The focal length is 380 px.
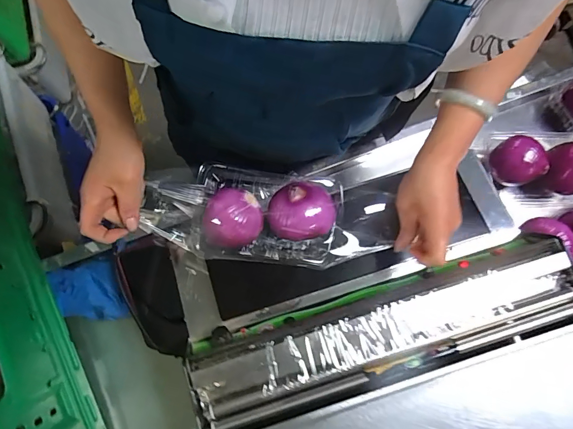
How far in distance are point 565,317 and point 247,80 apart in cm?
42.9

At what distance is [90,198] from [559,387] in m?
0.529

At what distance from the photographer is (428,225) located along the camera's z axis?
16.40 inches

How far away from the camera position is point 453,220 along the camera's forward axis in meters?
0.420

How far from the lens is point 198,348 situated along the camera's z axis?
1.507 feet

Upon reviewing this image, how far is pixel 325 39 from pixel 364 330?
0.302 metres

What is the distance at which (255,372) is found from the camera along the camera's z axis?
0.419 meters

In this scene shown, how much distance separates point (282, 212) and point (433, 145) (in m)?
0.184

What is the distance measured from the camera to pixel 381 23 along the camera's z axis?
25.9 cm

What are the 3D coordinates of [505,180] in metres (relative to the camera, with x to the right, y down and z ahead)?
(0.341, -0.053, 0.614)

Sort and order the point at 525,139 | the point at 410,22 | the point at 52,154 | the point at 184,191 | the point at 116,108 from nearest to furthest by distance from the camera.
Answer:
1. the point at 410,22
2. the point at 116,108
3. the point at 184,191
4. the point at 525,139
5. the point at 52,154

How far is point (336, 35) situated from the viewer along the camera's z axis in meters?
0.268

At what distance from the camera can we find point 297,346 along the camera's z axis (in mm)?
417

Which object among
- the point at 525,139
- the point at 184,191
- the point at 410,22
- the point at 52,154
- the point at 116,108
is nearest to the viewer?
the point at 410,22

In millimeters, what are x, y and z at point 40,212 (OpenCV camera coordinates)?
(-499, -4, 731)

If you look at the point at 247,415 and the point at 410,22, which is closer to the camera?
the point at 410,22

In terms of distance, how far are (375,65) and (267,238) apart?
262mm

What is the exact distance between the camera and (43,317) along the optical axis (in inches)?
19.26

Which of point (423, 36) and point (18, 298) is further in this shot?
point (18, 298)

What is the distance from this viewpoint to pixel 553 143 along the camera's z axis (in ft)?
2.078

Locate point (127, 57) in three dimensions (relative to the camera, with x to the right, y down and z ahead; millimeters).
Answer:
(-150, -148, 345)

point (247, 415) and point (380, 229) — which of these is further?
point (380, 229)

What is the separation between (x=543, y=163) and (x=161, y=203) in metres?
0.560
